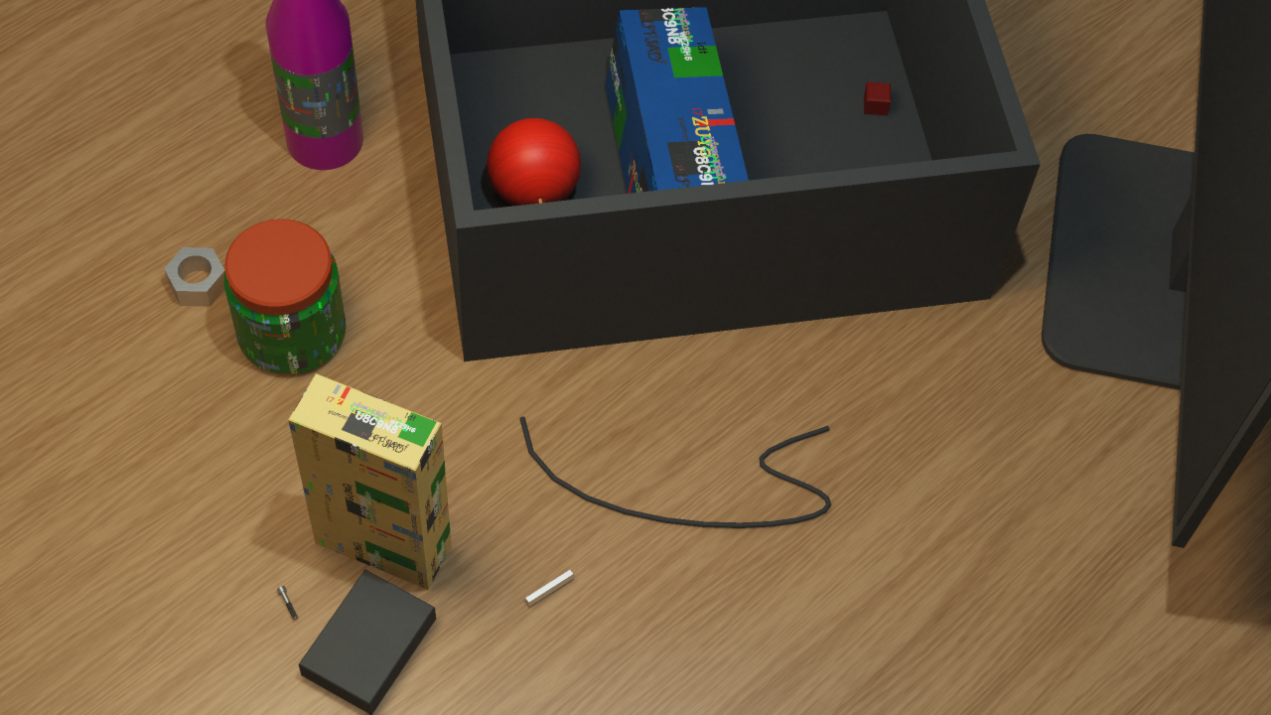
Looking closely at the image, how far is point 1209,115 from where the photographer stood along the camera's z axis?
139.4 cm

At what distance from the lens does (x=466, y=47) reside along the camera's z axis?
1.56 meters

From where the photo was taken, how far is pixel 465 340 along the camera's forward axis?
139.5 centimetres

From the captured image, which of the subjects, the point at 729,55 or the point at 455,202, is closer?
the point at 455,202

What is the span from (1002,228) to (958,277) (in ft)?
0.20

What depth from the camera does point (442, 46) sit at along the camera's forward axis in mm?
1354

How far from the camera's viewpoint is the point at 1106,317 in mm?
1455

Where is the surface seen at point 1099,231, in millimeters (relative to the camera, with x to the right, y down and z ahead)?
(358, -97, 1495)

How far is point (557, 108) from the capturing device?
1.54m

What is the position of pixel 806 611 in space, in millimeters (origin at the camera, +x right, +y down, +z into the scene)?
(117, 174, 1330)

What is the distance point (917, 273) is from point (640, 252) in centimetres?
22.0

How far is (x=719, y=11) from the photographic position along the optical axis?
1576 mm

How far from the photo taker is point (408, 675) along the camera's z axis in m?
1.29

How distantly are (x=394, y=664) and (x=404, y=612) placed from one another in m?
0.04

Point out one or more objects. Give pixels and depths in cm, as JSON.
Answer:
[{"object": "box", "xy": [372, 480], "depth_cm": 121.3}]

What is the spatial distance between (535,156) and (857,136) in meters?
0.27

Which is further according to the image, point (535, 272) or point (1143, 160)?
point (1143, 160)

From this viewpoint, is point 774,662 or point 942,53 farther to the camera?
point 942,53
